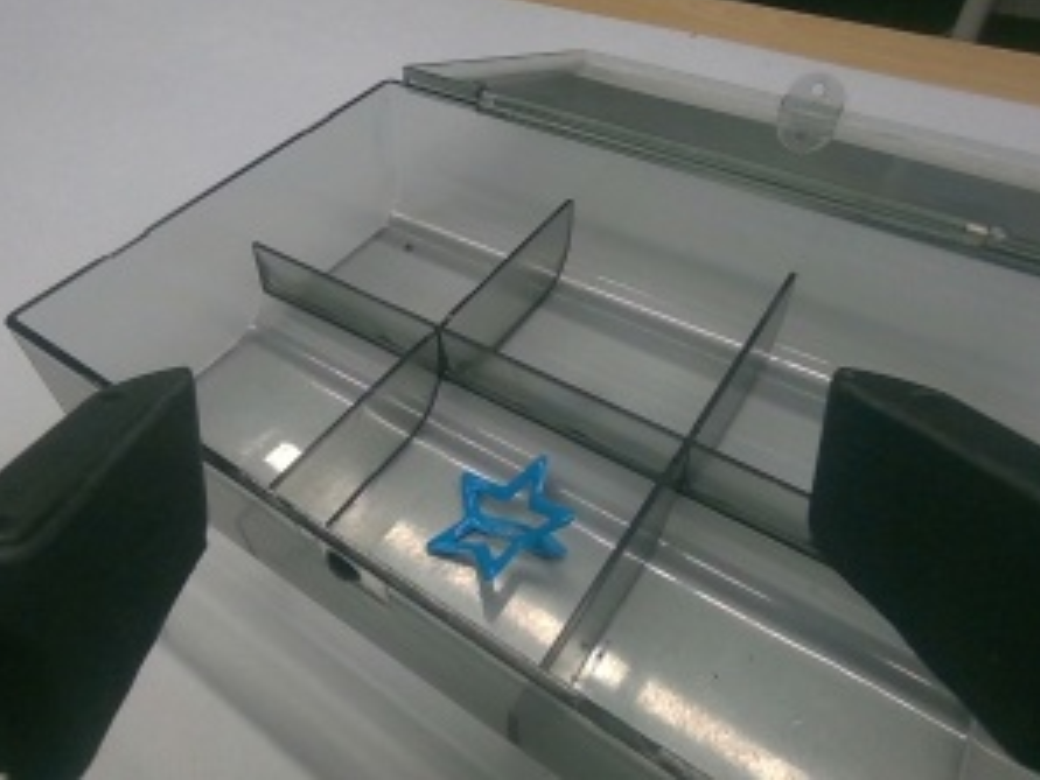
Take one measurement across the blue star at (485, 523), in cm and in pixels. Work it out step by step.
Real size ≈ 2.6 cm
Opposite edges: (433, 540), (553, 502)
Size in pixels = √((553 − 433)² + (540 − 502)²) = 126 px
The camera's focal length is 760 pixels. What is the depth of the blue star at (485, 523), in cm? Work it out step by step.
Distance from the camera = focal length × real size / size in pixels = 760 × 2.6 / 126 = 15.7 cm
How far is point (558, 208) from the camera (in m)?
0.20
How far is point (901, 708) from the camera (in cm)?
12.9
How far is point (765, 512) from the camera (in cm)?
14.3
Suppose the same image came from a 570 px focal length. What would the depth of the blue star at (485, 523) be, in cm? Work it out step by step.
Distance from the camera = focal length × real size / size in pixels = 570 × 2.6 / 126 = 11.8 cm
